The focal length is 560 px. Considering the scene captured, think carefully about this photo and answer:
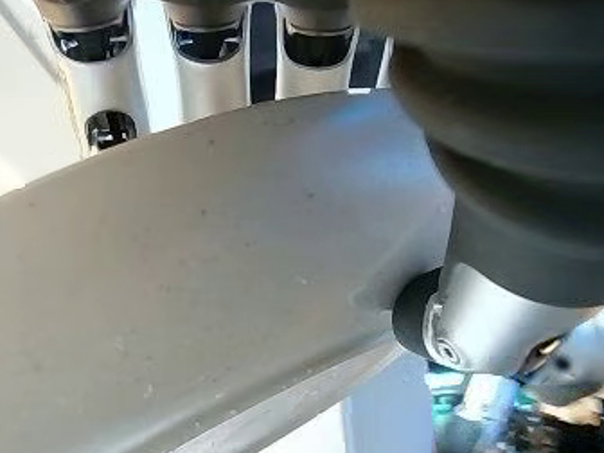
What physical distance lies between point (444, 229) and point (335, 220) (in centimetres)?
2.5

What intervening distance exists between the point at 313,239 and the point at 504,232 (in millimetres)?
30

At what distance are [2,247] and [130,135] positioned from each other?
3.01 inches

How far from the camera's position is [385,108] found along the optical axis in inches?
4.22

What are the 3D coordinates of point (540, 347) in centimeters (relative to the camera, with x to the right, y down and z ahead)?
(4.1, 2.1, 10.1)

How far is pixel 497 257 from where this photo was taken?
0.083m

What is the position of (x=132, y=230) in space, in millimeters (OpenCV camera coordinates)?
(-26, 1, 83)

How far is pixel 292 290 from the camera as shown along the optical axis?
9.4 cm

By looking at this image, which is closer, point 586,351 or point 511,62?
point 511,62

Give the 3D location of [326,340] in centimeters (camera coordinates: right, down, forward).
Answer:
(0.4, 2.1, 10.0)

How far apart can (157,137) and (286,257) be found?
2.8 centimetres

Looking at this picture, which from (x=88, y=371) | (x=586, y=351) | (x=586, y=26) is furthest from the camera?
(x=586, y=351)

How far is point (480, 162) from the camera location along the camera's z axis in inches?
2.88

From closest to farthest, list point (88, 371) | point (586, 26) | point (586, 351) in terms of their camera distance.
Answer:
point (586, 26)
point (88, 371)
point (586, 351)

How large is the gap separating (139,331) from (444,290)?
54mm

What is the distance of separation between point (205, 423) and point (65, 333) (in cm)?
2.8

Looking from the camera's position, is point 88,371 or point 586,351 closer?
point 88,371

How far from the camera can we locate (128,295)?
8.1 cm

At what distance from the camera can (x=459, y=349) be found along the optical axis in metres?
0.105

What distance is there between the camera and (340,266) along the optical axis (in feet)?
0.325

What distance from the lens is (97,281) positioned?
0.080 m

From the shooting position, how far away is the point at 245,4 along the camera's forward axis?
0.137 metres
